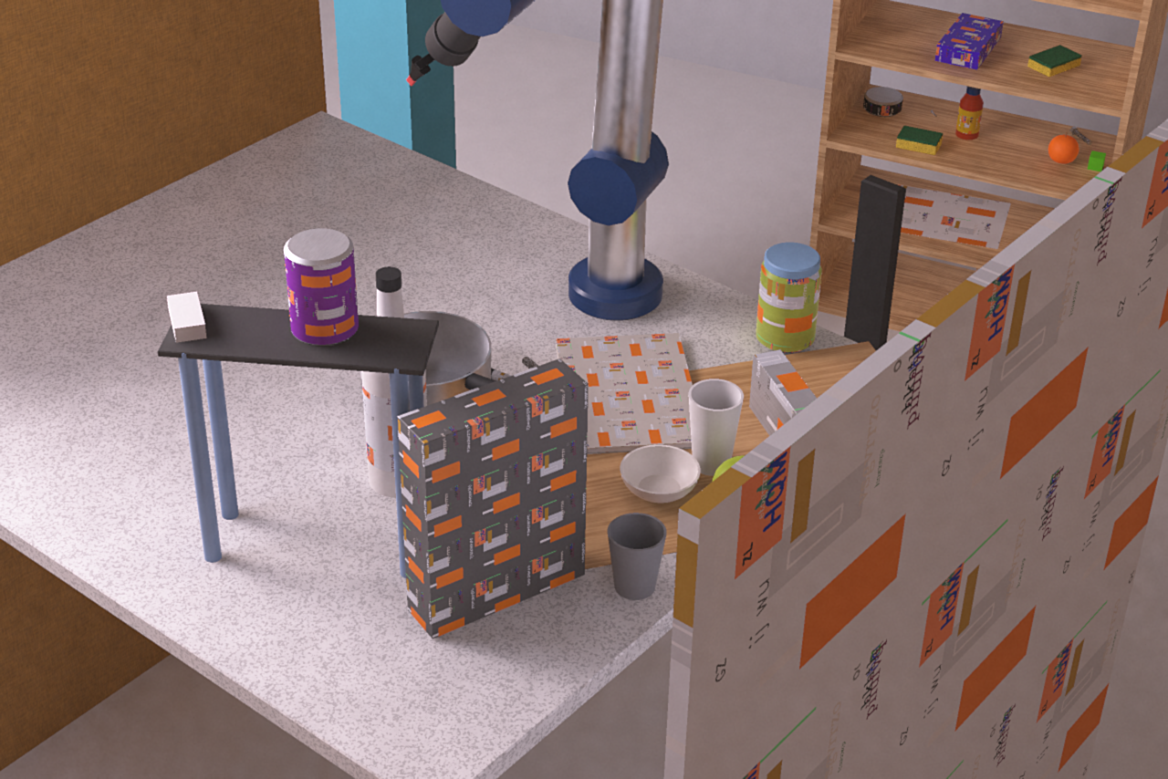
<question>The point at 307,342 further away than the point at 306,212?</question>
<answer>nope</answer>
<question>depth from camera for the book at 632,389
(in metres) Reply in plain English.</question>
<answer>Judging by eye, the book at 632,389 is 2.52 meters from the camera.</answer>
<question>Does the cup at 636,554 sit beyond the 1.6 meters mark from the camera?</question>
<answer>yep</answer>
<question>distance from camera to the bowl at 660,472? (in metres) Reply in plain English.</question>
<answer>The range from the camera to the bowl at 660,472 is 2.39 meters.</answer>
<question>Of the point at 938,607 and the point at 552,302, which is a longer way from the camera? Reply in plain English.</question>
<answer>Of the point at 938,607 and the point at 552,302, the more distant from the viewpoint is the point at 552,302.</answer>
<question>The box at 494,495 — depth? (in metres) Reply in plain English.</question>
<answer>The range from the camera to the box at 494,495 is 2.08 meters.</answer>
